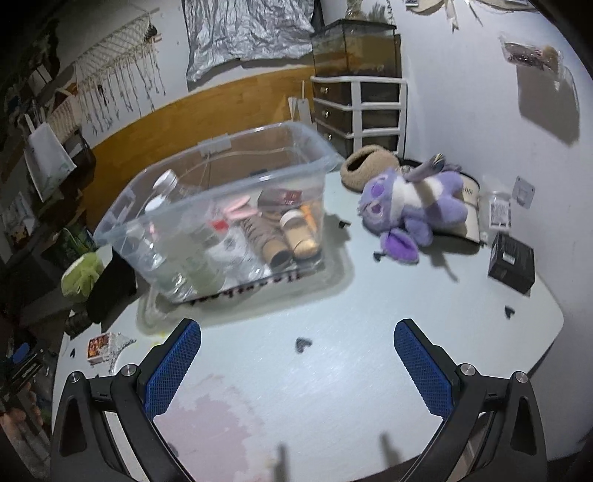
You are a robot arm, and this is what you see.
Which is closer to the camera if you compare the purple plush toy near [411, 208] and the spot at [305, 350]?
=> spot at [305, 350]
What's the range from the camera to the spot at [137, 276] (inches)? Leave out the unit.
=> 18.4
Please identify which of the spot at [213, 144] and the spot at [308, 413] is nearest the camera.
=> spot at [308, 413]
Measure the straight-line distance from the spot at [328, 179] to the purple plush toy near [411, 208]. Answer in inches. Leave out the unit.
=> 12.3
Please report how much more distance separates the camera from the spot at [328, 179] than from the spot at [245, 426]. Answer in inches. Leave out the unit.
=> 15.8
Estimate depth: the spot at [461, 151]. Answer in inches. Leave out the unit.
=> 17.3
